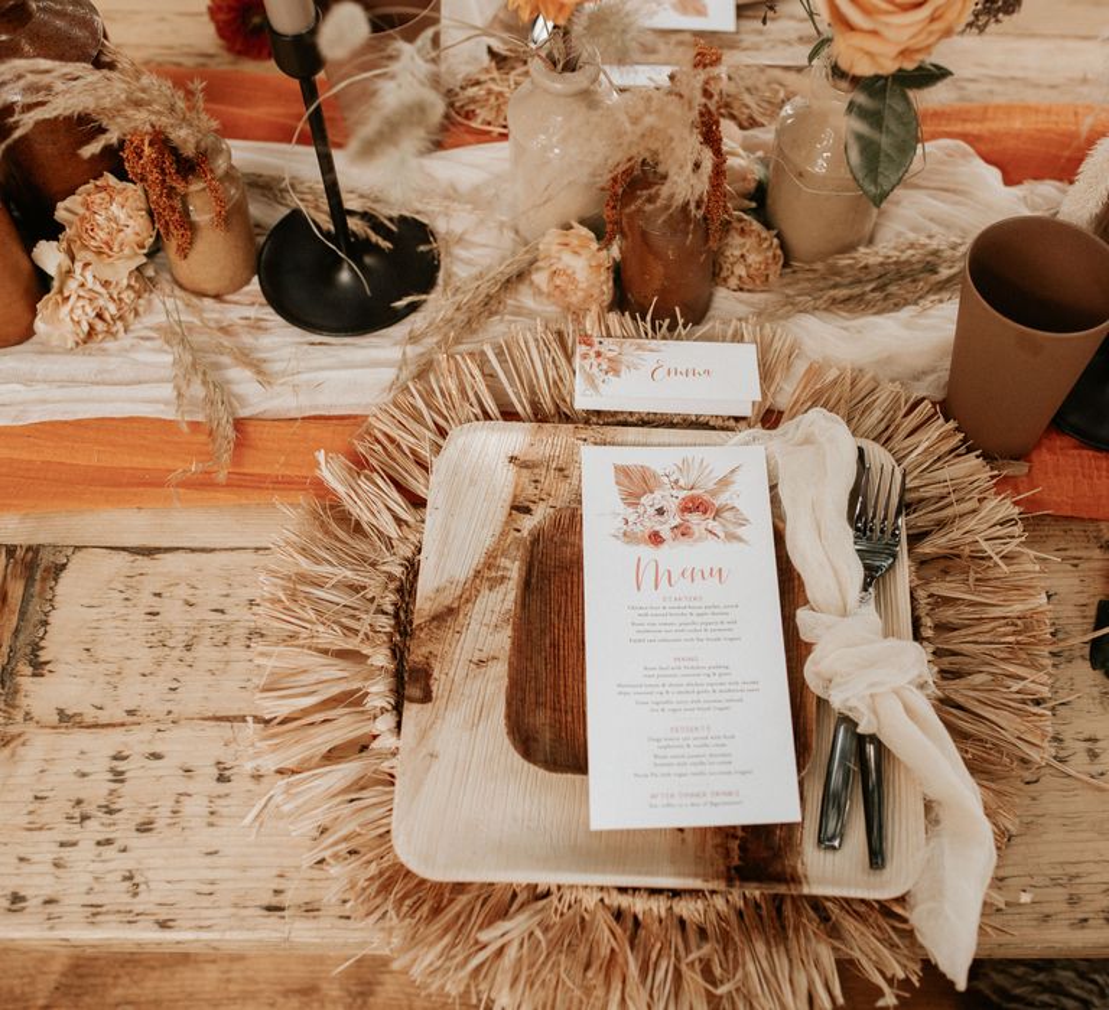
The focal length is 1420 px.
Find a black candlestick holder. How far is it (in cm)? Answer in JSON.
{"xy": [342, 258], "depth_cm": 89.1}
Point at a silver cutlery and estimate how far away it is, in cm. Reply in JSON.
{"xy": [846, 738], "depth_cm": 70.1}
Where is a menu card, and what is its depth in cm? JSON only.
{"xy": [683, 639], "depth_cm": 72.7}
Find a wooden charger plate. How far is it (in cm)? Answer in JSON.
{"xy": [536, 707], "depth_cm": 71.6}
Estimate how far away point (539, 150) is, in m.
0.828
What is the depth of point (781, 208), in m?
0.872
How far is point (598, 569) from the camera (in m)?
0.744
